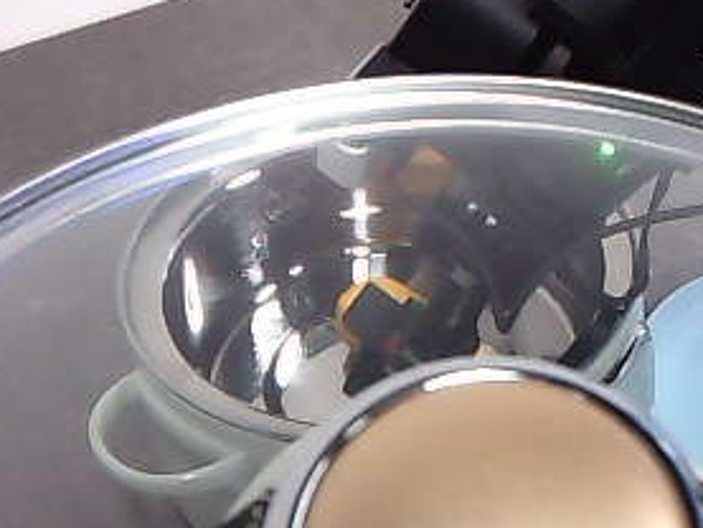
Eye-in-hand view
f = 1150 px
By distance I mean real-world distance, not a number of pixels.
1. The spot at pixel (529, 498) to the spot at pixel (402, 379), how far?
0.018 metres
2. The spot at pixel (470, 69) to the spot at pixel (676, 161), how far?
0.265 metres
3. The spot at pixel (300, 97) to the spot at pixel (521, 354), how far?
0.061 metres
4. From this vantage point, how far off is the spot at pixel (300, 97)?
0.203 metres
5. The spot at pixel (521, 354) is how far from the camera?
0.212 metres
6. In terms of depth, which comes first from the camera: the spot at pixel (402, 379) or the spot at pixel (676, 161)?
The spot at pixel (402, 379)
